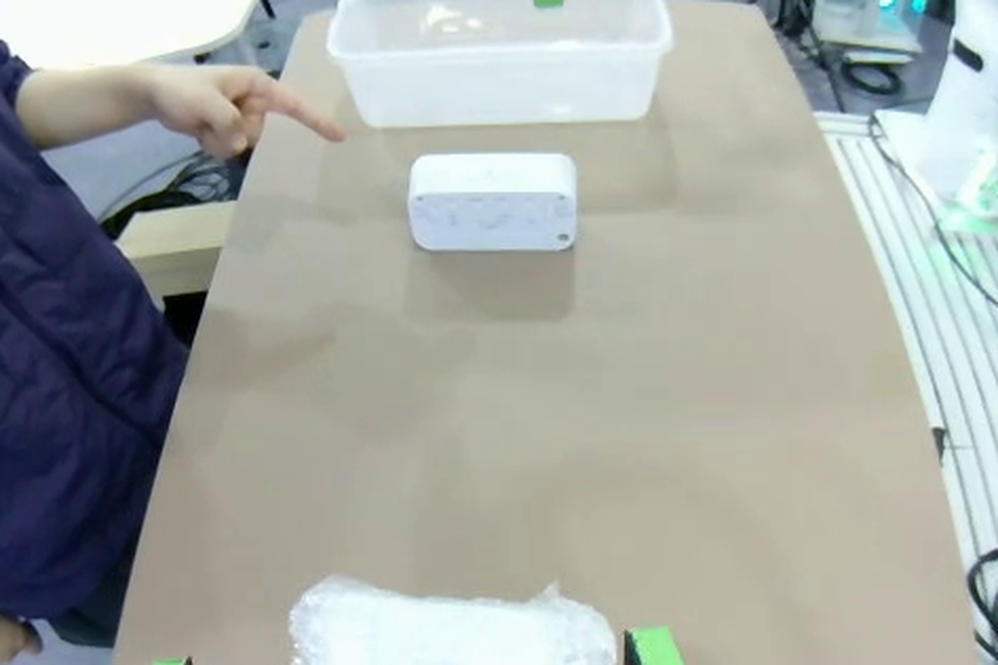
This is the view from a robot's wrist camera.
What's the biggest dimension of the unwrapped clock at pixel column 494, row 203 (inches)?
The span of the unwrapped clock at pixel column 494, row 203 along its longest direction is 5.3 in.
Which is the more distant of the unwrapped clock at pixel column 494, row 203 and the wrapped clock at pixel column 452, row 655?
In this photo, of the unwrapped clock at pixel column 494, row 203 and the wrapped clock at pixel column 452, row 655, the more distant one is the unwrapped clock.
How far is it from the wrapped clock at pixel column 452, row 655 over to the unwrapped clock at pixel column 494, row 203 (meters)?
As the crow flies, the wrapped clock at pixel column 452, row 655 to the unwrapped clock at pixel column 494, row 203 is 0.360 m.
